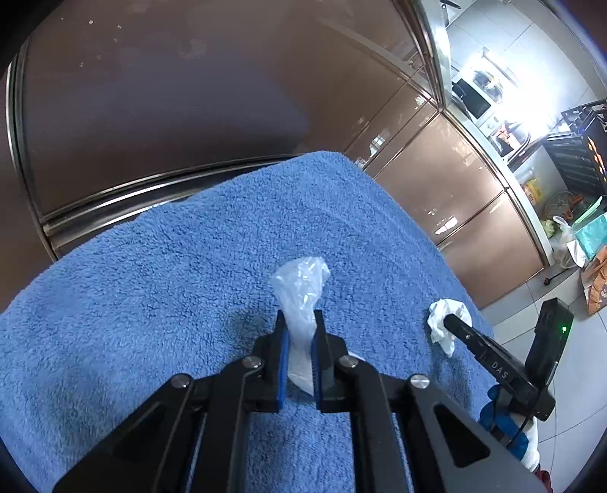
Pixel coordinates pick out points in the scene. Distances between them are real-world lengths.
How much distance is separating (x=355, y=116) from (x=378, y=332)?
1.260ft

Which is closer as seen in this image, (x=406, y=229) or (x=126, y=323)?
(x=126, y=323)

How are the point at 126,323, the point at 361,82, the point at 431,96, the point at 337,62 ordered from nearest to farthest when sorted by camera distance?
the point at 126,323 < the point at 337,62 < the point at 361,82 < the point at 431,96

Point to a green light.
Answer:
(564, 328)

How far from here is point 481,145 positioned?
2.252 feet

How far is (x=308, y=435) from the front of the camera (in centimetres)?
11.2

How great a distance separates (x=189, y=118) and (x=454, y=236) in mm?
1131

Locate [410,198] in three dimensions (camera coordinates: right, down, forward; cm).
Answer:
(52.4, -27.1, 99.9)

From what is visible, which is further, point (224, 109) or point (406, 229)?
point (406, 229)

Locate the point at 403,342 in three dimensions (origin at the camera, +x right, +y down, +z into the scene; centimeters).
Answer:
(10.1, 8.6, 20.3)

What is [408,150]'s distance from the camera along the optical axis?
0.911 meters

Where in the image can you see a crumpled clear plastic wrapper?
(301, 303)

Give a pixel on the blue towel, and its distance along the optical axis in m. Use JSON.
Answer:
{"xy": [151, 303], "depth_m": 0.110}

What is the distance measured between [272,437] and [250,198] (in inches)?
7.20

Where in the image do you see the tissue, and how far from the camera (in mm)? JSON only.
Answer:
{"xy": [442, 325], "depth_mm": 229}

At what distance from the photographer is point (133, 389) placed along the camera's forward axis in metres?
0.080

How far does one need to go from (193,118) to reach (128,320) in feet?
0.577

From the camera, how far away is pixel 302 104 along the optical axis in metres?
0.256

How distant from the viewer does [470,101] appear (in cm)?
92.2

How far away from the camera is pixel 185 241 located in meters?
0.142

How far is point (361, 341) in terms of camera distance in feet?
0.579
